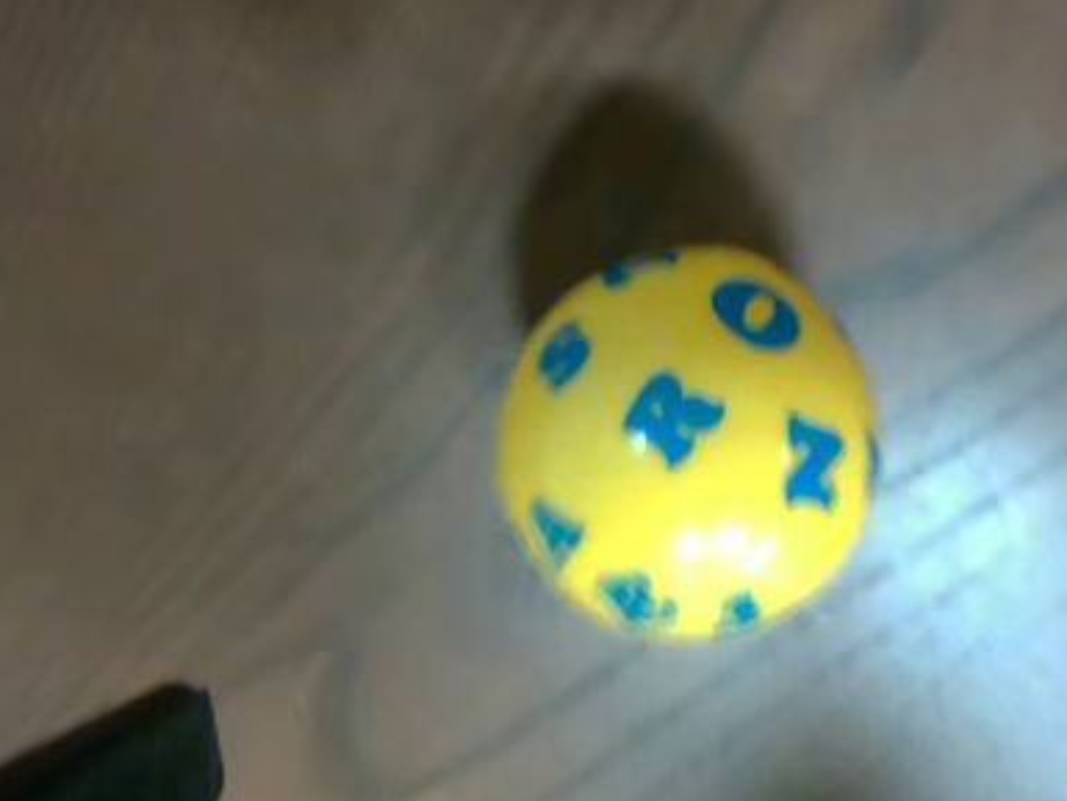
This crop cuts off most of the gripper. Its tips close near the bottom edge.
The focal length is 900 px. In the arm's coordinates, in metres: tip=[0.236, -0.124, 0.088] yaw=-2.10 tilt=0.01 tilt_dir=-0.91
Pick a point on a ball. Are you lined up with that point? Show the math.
Ball: at (688, 411)
Going straight down, the gripper lands at: (634, 562)
Offset right in the picture ≈ 0.008 m
Offset up in the picture ≈ 0.022 m
Picture right, in the arm's axes = (cos(yaw), sin(yaw)) = (cos(-2.10), sin(-2.10)) = (-0.505, -0.863)
Picture up, in the arm's axes = (-sin(yaw), cos(yaw)) = (0.863, -0.505)
Move = offset right × picture right + offset up × picture up = 0.008 × (-0.505, -0.863) + 0.022 × (0.863, -0.505) = (0.015, -0.018) m
New position = tip + move = (0.236, -0.124) + (0.015, -0.018) = (0.251, -0.142) m
Distance to move = √(0.015² + (-0.018)²) = 0.023 m
Lined up (within 0.02 m)? 0.023 ≥ 0.02, so no
